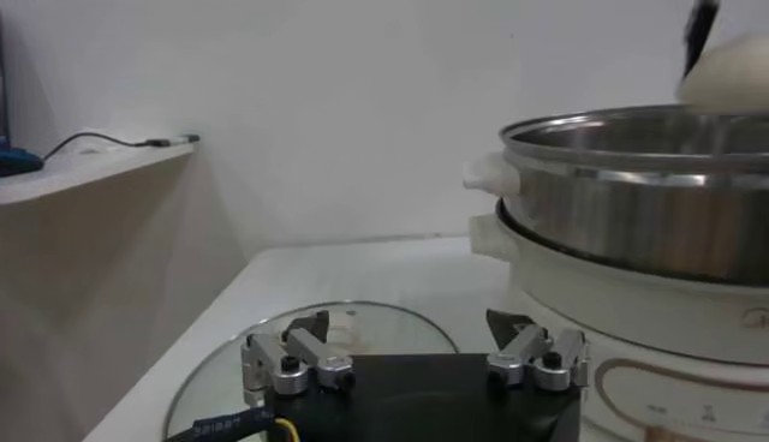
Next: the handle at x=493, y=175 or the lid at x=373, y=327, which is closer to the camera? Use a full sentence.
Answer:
Of the two, the handle at x=493, y=175 and the lid at x=373, y=327, the one nearest the camera is the handle.
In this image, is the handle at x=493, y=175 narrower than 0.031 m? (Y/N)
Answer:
N.
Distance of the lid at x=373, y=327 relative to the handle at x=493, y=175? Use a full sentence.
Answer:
From the handle at x=493, y=175 to the lid at x=373, y=327 it is 0.238 m.
